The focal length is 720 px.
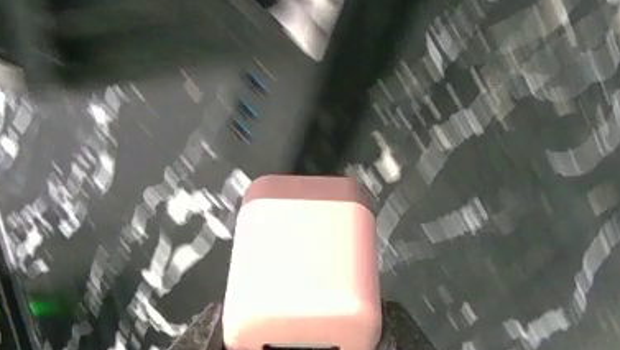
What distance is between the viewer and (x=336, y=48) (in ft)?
0.919

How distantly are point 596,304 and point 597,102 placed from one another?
66 mm

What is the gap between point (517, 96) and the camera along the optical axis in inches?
9.95

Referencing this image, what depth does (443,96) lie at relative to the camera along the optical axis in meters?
0.276

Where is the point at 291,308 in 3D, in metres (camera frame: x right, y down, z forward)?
(-0.003, 0.021, 0.112)

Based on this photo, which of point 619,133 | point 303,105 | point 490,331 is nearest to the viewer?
point 619,133

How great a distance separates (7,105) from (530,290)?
465 millimetres

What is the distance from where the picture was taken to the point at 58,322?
0.489 m

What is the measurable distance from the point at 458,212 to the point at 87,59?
13.9 centimetres

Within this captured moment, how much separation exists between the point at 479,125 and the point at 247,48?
0.290ft

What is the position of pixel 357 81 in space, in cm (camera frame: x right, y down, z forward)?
(2.0, -3.8, 29.5)

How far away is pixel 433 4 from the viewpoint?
283 mm

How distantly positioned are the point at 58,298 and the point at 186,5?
323 mm

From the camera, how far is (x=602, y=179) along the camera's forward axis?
0.227m

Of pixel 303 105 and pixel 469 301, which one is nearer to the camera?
pixel 469 301

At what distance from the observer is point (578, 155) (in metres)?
0.234

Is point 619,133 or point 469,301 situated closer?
point 619,133

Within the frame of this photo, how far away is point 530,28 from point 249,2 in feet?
0.322

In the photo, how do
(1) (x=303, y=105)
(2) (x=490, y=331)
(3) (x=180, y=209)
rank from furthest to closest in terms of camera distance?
(3) (x=180, y=209) > (1) (x=303, y=105) > (2) (x=490, y=331)

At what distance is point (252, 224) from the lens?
0.414 ft

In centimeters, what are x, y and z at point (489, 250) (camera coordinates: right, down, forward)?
(6.5, 2.7, 25.4)

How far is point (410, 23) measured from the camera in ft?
0.955

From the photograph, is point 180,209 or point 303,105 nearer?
point 303,105
